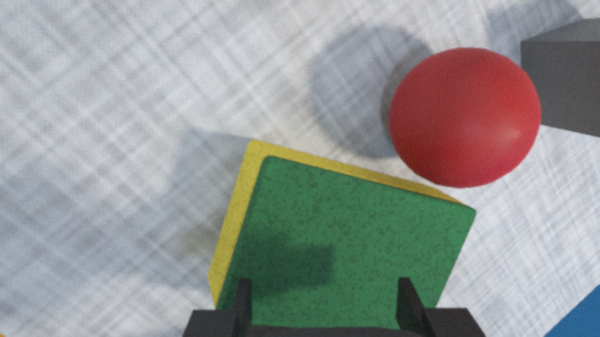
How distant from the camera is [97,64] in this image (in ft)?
0.481

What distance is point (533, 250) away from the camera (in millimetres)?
261

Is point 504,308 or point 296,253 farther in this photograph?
point 504,308

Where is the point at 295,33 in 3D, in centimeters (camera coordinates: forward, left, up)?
(16.7, 0.2, 5.8)

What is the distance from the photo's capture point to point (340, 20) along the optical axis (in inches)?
6.78

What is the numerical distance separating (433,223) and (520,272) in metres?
0.129

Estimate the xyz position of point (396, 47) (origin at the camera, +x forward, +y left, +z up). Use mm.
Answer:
(185, -45, 57)

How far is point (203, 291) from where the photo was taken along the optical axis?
18.9 cm

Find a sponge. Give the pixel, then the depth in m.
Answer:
[332,241], 0.164 m

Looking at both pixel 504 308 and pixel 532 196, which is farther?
pixel 504 308

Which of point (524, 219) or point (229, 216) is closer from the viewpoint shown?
point (229, 216)

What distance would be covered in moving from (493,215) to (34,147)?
0.239 metres

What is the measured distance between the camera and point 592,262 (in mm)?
287

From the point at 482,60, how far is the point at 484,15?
0.063m

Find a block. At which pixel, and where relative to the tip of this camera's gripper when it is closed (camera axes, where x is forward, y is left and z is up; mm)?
(566,75), offset (37, -119, 95)

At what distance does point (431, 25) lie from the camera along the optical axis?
188 mm

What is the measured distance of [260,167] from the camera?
149 mm

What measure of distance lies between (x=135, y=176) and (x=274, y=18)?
0.286 ft

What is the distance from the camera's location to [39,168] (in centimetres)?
15.0

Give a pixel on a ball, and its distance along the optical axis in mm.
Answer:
[464,117], 143 mm
